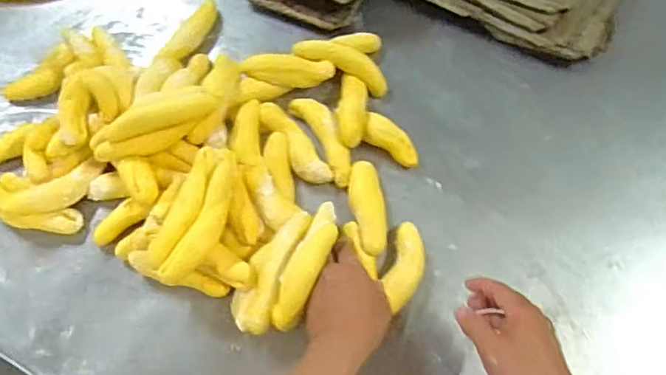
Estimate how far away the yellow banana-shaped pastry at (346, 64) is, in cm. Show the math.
Opposite edges: (296, 43), (387, 91)
Real size ~ 13.7 cm
Size in the image = sqrt((387 - 296)**2 + (91 - 43)**2) = 103 px
Focal length ~ 520 px
Distance from the camera = focal length * real size / size in the image = 520 * 13.7 / 103 = 69.2 cm
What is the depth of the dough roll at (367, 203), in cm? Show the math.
Opposite edges: (356, 161), (380, 254)
Real size ~ 11.7 cm
Size in the image = sqrt((380 - 356)**2 + (254 - 161)**2) = 96 px
Distance from the camera = focal length * real size / size in the image = 520 * 11.7 / 96 = 63.4 cm
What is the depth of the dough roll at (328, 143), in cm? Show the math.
Opposite edges: (293, 99), (347, 185)
Real size ~ 12.9 cm
Size in the image = sqrt((347 - 293)**2 + (185 - 99)**2) = 102 px
Distance from the camera = focal length * real size / size in the image = 520 * 12.9 / 102 = 65.8 cm
